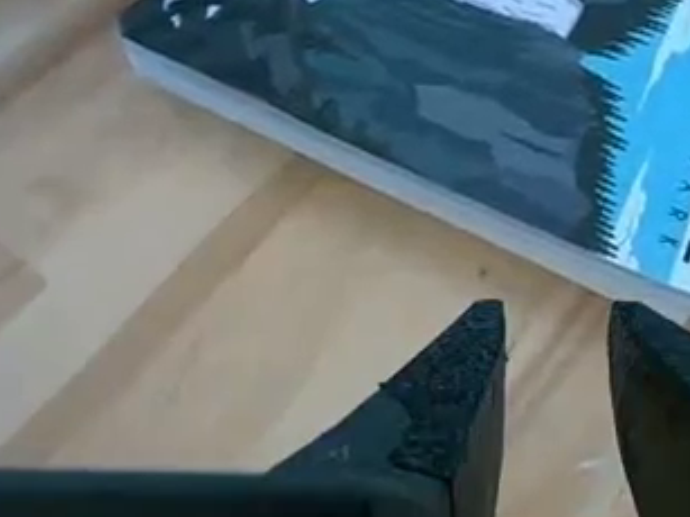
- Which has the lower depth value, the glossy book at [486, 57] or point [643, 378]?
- Point [643, 378], by the look of it.
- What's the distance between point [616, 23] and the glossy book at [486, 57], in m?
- Estimated: 0.050 m.
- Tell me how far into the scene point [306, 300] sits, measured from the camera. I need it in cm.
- 23.4 cm, roughly.
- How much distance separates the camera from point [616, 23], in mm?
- It's roughly 237 mm from the lens.
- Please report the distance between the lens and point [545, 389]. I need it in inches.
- Somewhere near 8.4 in.
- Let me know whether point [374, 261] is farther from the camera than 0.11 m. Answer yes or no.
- Yes.
